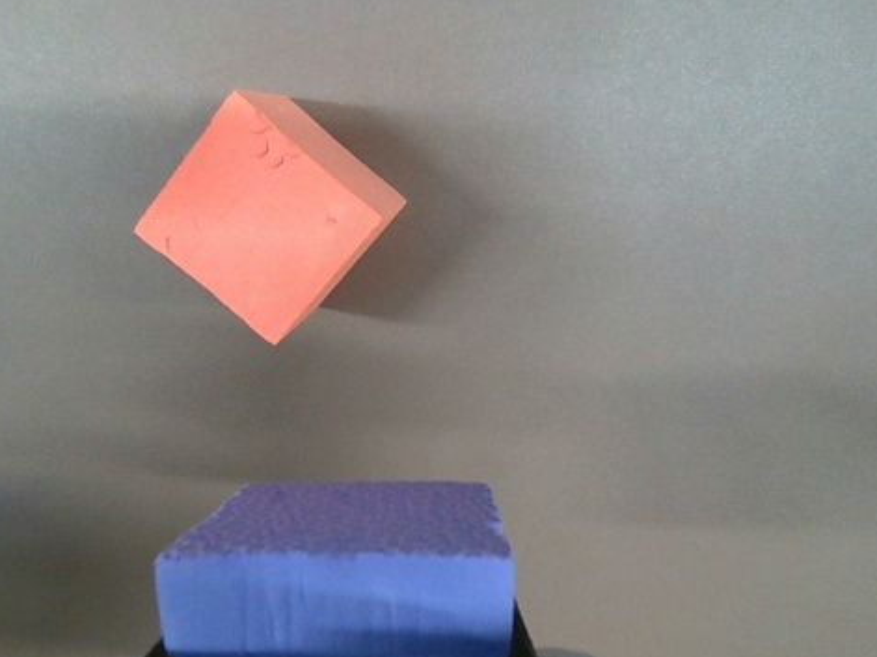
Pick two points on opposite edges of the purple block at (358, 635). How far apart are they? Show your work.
True size: about 5.8 cm
Edge pixels: (164, 635), (509, 635)
Size in the image = 509 - 164 = 345 px
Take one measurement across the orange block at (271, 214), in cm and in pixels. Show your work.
True size: about 6.3 cm
Edge pixels: (192, 149), (342, 274)
Size in the image = sqrt((342 - 192)^2 + (274 - 149)^2) = 195 px
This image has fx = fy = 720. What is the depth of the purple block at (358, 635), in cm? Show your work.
Distance = focal length * true size / size in the image = 720 * 5.8 / 345 = 12.1 cm
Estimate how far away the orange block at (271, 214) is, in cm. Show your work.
Distance = focal length * true size / size in the image = 720 * 6.3 / 195 = 23.3 cm
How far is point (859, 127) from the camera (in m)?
0.254
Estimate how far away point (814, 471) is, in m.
0.293
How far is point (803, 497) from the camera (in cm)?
29.7
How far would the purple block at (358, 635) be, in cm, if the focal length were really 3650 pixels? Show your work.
Distance = focal length * true size / size in the image = 3650 * 5.8 / 345 = 61.4 cm
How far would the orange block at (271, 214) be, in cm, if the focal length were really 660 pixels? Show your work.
Distance = focal length * true size / size in the image = 660 * 6.3 / 195 = 21.3 cm
